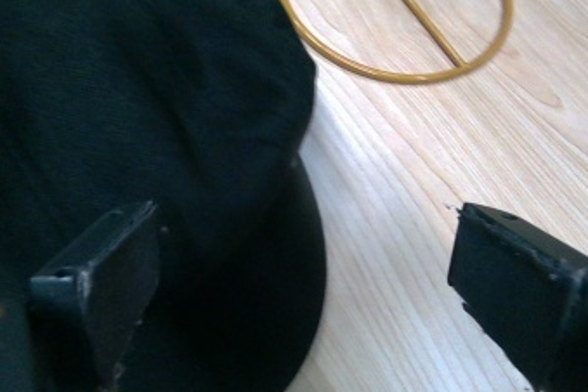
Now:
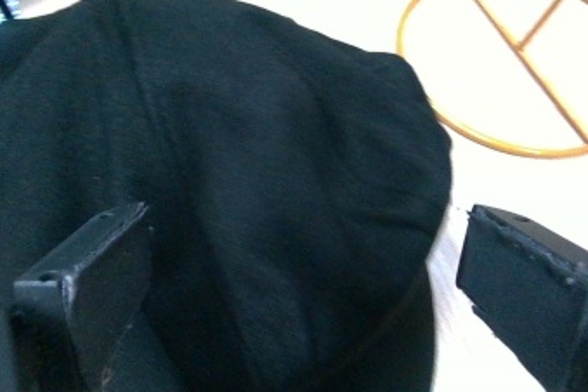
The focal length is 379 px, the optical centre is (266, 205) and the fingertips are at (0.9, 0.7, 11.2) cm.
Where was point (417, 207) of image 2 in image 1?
[273, 125]
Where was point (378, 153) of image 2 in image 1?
[237, 79]
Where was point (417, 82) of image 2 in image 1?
[279, 9]
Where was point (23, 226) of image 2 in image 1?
out of view
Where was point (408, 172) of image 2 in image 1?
[265, 93]
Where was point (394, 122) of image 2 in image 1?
[252, 47]
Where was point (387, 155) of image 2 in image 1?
[245, 80]
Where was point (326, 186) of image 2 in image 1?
[175, 114]
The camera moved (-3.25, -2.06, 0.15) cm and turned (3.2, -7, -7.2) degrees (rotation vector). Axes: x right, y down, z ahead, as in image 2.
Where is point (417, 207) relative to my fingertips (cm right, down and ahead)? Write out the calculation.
Same point in image 1: (273, 125)
Lens distortion: small
Without the rotation = (273, 125) rotated by (-3.2, 7, 7.2) degrees = (328, 150)
Disparity in x = 328 − 417 = -89 px
Pixels from centre = 328 − 266 = 62 px
Depth = (focal length × move right − pixels from centre × move ahead) ÷ disparity = (379 × (-3.25) − 62 × 0.15) ÷ (-89) = (-1231.75 − 9.3) ÷ (-89) = -1241.05 ÷ (-89) = 13.9 cm
Right of the camera = (x − centre x) × depth ÷ focal length = (417 − 266) × 13.9 ÷ 379 = 5.5 cm
Down from the camera = (y − centre y) × depth ÷ focal length = (207 − 205) × 13.9 ÷ 379 = 0.1 cm
Offset = (right, down, depth) − fingertips = (5.5, 0.1, 13.9) − (0.9, 0.7, 11.2) = (4.6, -0.6, 2.7) cm
Between the fingers? no
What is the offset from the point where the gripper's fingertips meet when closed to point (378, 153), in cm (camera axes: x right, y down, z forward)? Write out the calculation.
Same point in image 1: (237, 79)
Lens distortion: small
Without the rotation = (237, 79) rotated by (-3.2, 7, 7.2) degrees = (298, 102)
Disparity in x = 298 − 378 = -80 px
Pixels from centre = 298 − 266 = 32 px
Depth = (focal length × move right − pixels from centre × move ahead) ÷ disparity = (379 × (-3.25) − 32 × 0.15) ÷ (-80) = (-1231.75 − 4.8) ÷ (-80) = -1236.55 ÷ (-80) = 15.5 cm
Right of the camera = (x − centre x) × depth ÷ focal length = (378 − 266) × 15.5 ÷ 379 = 4.6 cm
Down from the camera = (y − centre y) × depth ÷ focal length = (153 − 205) × 15.5 ÷ 379 = -2.1 cm
Offset = (right, down, depth) − fingertips = (4.6, -2.1, 15.5) − (0.9, 0.7, 11.2) = (3.7, -2.8, 4.3) cm
Between the fingers? no
